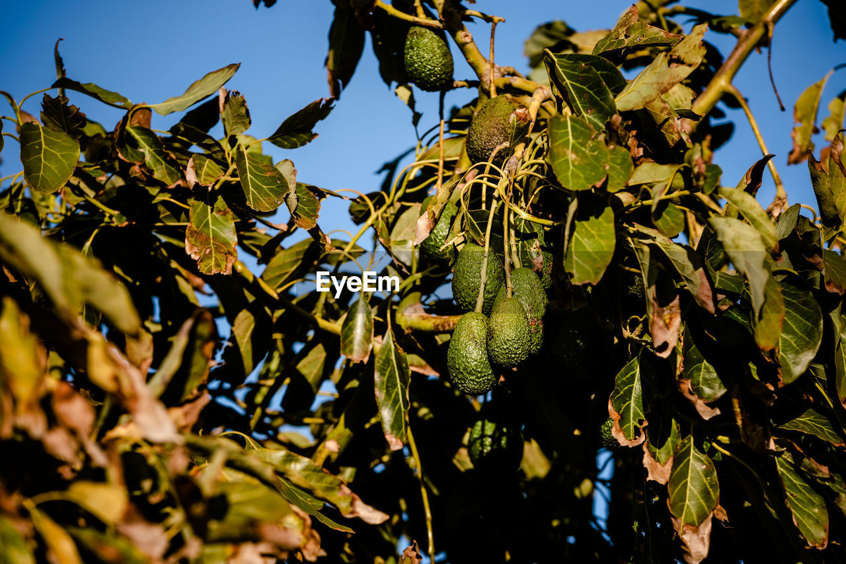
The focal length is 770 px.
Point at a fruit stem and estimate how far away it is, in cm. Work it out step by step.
Position in the image: (485, 256)
Edges: (477, 313), (494, 192)
Span in the image = √((494 − 477)² + (313 − 192)²) = 122 px
Physical span ≈ 14.5 cm
Distance = focal length × physical span / span in the image = 770 × 14.5 / 122 = 91.5 cm
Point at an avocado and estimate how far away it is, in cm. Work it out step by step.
Position in the image: (470, 356)
Edges: (468, 313), (472, 395)
Span in the image = √((472 − 468)² + (395 − 313)²) = 82 px
Physical span ≈ 9.6 cm
Distance = focal length × physical span / span in the image = 770 × 9.6 / 82 = 90.1 cm
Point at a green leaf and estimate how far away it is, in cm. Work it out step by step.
Position in the image: (392, 391)
Edges: (389, 328), (396, 450)
Span in the image = √((396 − 389)² + (450 − 328)²) = 122 px
Physical span ≈ 16.4 cm
Distance = focal length × physical span / span in the image = 770 × 16.4 / 122 = 103.5 cm
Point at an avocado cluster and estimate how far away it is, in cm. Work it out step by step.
Position in the image: (501, 324)
Edges: (480, 393), (498, 258)
Span in the image = √((498 − 480)² + (393 − 258)²) = 136 px
Physical span ≈ 15.8 cm
Distance = focal length × physical span / span in the image = 770 × 15.8 / 136 = 89.5 cm
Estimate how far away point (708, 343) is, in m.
0.840
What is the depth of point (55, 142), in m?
0.990
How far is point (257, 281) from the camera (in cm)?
113.9
